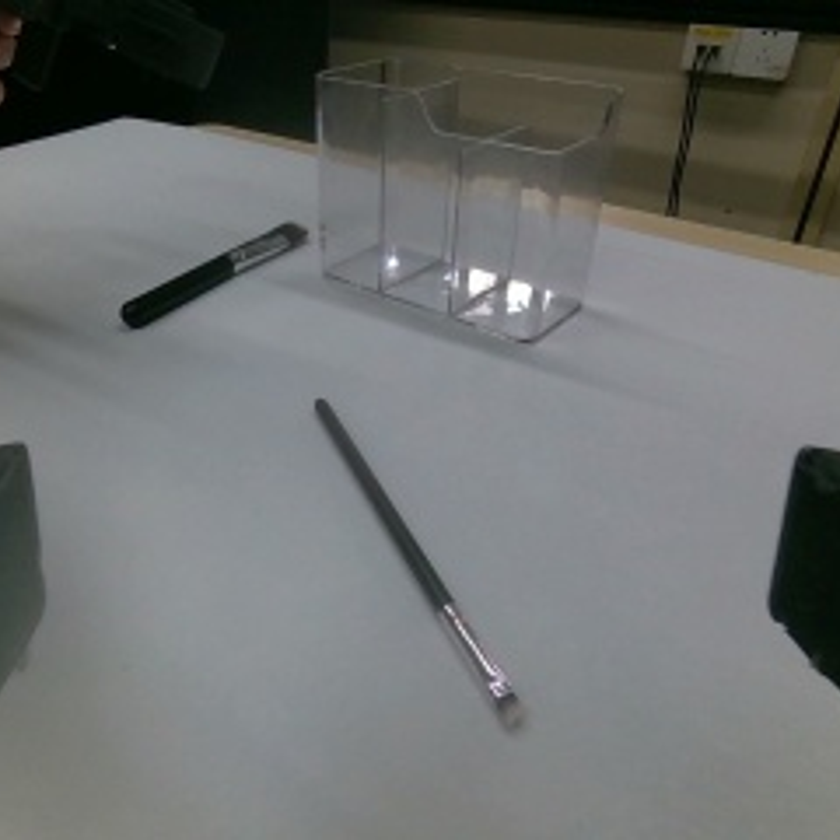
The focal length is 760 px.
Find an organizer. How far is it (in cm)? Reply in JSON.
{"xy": [467, 148], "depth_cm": 31.3}
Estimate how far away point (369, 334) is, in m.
0.350
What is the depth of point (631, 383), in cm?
31.1
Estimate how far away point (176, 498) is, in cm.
25.3
